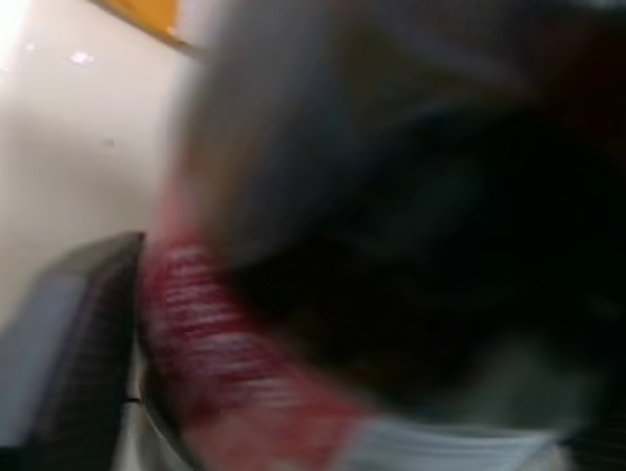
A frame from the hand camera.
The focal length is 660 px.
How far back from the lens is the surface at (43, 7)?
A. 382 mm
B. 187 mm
B
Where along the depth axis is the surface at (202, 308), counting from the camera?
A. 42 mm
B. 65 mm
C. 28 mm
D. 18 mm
B
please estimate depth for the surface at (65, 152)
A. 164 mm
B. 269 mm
A
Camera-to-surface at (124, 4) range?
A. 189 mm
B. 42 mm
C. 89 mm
A
